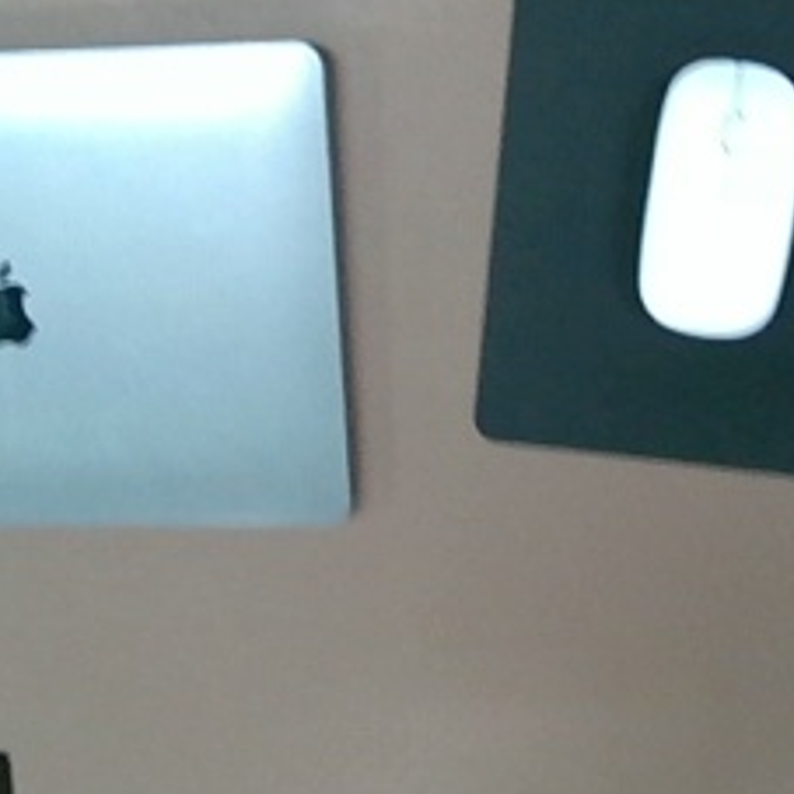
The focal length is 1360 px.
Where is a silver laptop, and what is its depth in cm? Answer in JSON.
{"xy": [15, 285], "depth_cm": 59.7}
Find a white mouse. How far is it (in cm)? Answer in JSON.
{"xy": [732, 124], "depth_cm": 54.1}
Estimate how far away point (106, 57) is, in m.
0.572
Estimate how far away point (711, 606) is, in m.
0.614
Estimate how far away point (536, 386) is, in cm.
59.6
